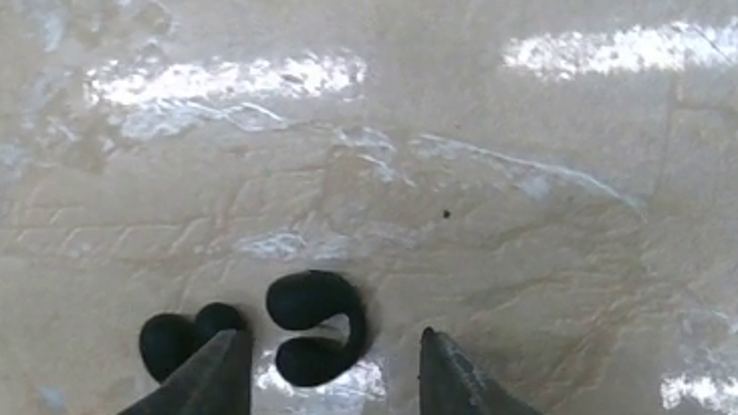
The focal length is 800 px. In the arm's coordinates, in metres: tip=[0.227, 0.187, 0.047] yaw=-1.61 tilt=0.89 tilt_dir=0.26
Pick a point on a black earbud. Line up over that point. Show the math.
Black earbud: pixel (305, 301)
Where the gripper would land: (390, 325)
Error right in the picture: about -0.018 m
Error up in the picture: about 0.006 m
Picture right, in the arm's axes = (cos(yaw), sin(yaw)) = (cos(-1.61), sin(-1.61)) = (-0.039, -0.999)
Picture up, in the arm's axes = (-sin(yaw), cos(yaw)) = (0.999, -0.039)
Move = error right * picture right + error up * picture up = -0.018 * (-0.039, -0.999) + 0.006 * (0.999, -0.039) = (0.007, 0.018) m
Target = tip + move = (0.227, 0.187) + (0.007, 0.018) = (0.234, 0.205) m
Length of the move = sqrt(0.007^2 + 0.018^2) = 0.019 m
Lined up already (within 0.02 m)? 0.019 < 0.02, so yes
